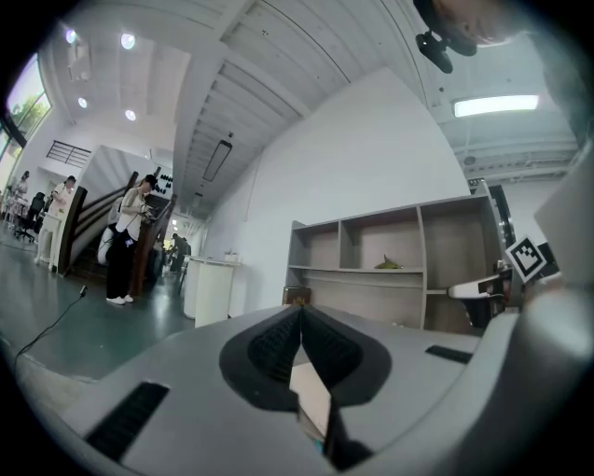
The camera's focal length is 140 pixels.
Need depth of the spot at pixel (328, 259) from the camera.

Its depth is about 71.6 centimetres.

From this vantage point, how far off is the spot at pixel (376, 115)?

68.3 centimetres from the camera.

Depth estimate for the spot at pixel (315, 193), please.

92.0 centimetres from the camera.

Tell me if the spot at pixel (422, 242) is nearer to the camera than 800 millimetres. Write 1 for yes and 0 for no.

1

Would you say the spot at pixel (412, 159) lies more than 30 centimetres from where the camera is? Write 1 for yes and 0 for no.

1

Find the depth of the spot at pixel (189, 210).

Approximately 408.2 centimetres.

